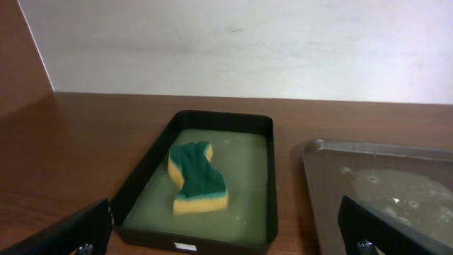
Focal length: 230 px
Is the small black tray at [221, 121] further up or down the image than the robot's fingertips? Up.
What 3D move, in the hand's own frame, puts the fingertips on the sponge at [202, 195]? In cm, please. 3.0 centimeters to the left; 12.4 centimeters down; 14.3 centimeters forward.
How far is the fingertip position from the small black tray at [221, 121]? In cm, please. 36.7 centimeters.
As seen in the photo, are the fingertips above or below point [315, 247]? Above.
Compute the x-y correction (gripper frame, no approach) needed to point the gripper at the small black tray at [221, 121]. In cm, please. 1.2 centimeters to the left; 11.8 centimeters down.
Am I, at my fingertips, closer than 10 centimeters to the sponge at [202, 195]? No.
